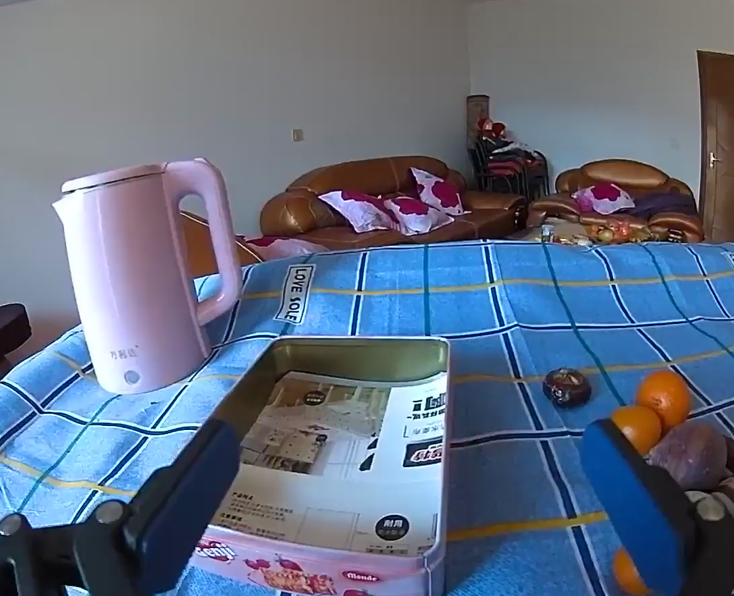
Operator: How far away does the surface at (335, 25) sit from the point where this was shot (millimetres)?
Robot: About 2769 millimetres
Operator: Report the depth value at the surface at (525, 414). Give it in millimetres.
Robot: About 284 millimetres
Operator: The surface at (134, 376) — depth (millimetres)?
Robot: About 360 millimetres
